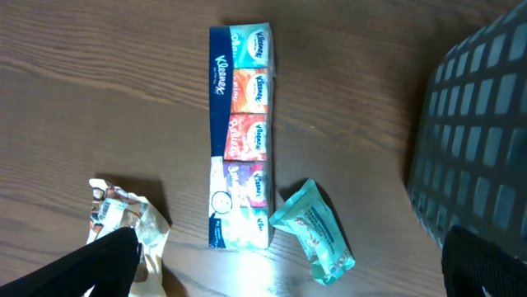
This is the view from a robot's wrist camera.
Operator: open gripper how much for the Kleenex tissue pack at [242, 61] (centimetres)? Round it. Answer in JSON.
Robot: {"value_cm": 7}
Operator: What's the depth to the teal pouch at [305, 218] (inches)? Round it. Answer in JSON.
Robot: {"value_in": 13}
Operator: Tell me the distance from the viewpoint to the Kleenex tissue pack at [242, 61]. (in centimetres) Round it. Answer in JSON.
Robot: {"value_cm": 31}
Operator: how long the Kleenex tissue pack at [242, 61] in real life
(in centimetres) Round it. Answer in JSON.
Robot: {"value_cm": 26}
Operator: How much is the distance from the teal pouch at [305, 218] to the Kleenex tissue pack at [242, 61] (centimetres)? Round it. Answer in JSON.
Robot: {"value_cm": 20}
